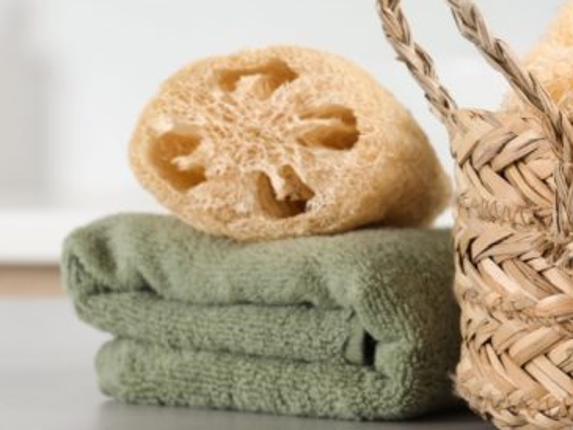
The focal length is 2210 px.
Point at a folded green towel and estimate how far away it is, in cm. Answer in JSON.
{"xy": [269, 317], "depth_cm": 77.0}
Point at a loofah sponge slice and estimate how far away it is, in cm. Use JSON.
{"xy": [284, 148], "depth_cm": 77.9}
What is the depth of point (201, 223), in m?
0.79
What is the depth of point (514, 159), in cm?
67.0
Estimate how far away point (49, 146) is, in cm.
178.5
